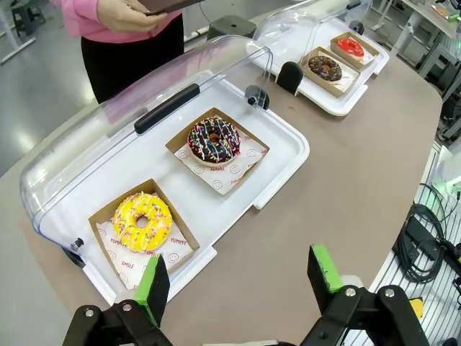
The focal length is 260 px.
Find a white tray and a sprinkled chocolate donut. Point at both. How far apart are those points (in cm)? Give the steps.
White tray: at (210, 213), depth: about 43.3 cm
Sprinkled chocolate donut: at (213, 138), depth: about 46.7 cm
Difference across the image: about 12.9 cm
Depth difference = 46.7 - 43.3 = 3.4 cm
Total distance = sqrt(difference across the image^2 + depth difference^2) = sqrt(12.9^2 + 3.4^2) = 13.3 cm
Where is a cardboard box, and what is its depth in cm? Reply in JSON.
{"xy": [346, 35], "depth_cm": 71.5}
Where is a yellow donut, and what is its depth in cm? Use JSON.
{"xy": [141, 205], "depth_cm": 39.0}
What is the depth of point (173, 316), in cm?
35.7
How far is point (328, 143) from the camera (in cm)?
53.1
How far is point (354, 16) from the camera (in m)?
0.683
